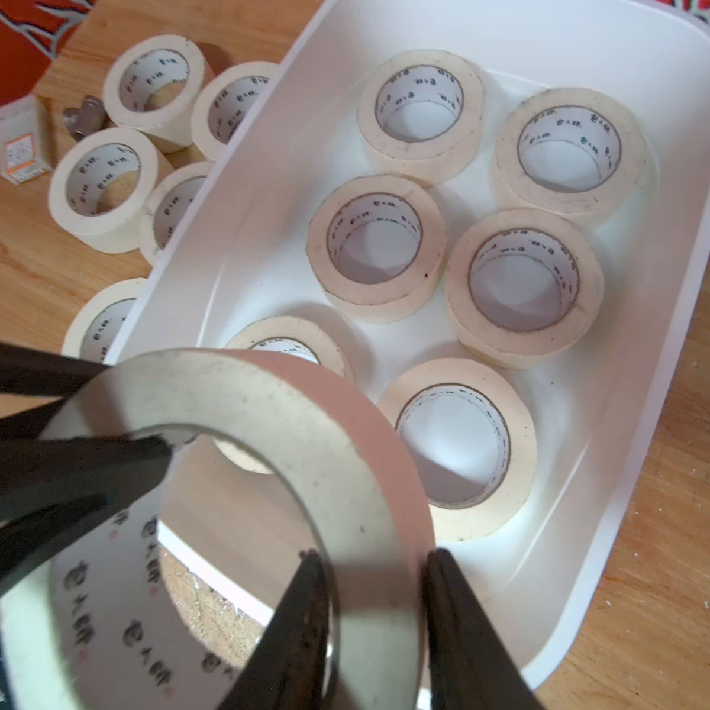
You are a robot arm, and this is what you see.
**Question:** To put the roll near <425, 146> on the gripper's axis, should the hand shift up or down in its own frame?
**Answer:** up

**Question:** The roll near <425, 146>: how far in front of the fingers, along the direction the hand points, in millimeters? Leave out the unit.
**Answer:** 322

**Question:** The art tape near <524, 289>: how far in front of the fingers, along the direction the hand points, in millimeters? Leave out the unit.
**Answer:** 261

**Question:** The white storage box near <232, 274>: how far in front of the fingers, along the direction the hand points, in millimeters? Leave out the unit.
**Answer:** 286

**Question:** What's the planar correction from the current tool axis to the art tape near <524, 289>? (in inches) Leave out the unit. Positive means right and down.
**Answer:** 4.9, 0.9

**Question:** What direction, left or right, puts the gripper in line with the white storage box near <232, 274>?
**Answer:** left

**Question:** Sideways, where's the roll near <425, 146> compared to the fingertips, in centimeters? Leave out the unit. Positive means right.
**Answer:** 4.0

